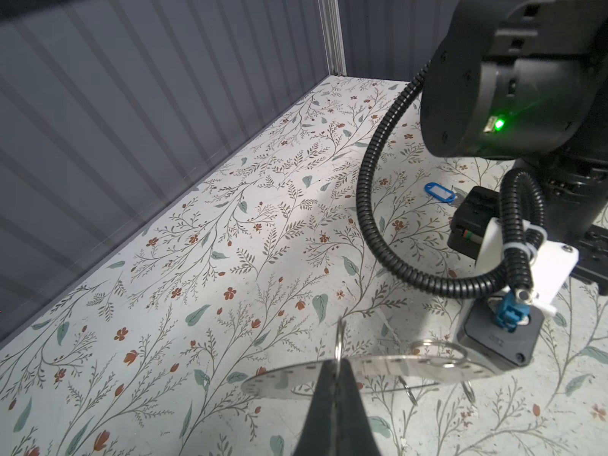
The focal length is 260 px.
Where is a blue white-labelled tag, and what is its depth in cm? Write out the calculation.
Position in the image: (439, 192)
Edge pixels: (425, 185), (454, 200)
Size in pixels = √((454 - 425)² + (200 - 185)²) = 33 px
True size ≈ 4.7 cm
Distance from the camera = focal length × true size / size in pixels = 260 × 4.7 / 33 = 37.0 cm
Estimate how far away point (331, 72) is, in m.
0.786
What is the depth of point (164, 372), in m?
0.287
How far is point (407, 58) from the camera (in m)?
0.665
